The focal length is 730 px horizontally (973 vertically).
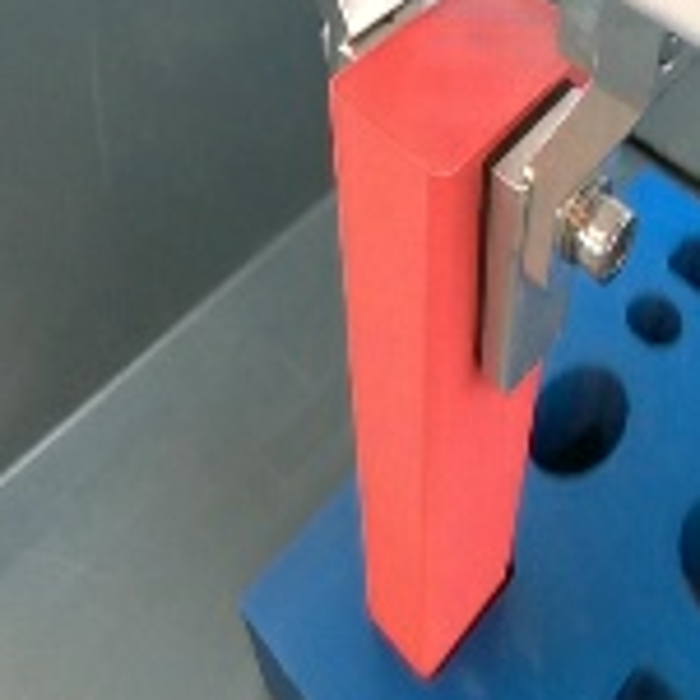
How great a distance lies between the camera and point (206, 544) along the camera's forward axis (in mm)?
296

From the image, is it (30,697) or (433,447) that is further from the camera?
(30,697)

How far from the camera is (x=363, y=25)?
125 millimetres

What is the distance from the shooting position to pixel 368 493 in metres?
0.17

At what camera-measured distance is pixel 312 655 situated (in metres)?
0.22

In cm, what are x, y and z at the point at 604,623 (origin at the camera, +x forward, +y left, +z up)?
(21.3, -7.9, -6.3)

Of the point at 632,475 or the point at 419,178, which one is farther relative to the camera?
the point at 632,475

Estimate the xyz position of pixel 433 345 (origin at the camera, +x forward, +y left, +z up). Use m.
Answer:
(0.127, -0.015, 0.000)

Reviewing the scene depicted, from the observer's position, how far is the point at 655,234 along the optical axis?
0.30 metres

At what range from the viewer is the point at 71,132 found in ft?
0.99

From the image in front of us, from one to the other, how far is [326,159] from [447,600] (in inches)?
9.54

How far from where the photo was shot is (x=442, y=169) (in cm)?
10.6

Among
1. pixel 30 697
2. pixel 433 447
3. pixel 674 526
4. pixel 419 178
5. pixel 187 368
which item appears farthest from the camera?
pixel 187 368

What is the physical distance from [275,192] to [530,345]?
0.26 meters

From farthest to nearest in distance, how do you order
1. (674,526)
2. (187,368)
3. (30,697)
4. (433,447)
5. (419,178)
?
(187,368) → (30,697) → (674,526) → (433,447) → (419,178)

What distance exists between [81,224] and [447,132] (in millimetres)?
241

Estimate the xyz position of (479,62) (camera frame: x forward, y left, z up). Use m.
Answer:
(0.117, -0.021, 0.034)

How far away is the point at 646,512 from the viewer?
231mm

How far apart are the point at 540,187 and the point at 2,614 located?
26.1 cm

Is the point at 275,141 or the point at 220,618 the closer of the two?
the point at 220,618

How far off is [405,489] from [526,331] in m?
0.04

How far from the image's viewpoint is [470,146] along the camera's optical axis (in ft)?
0.35

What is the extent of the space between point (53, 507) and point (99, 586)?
38 millimetres
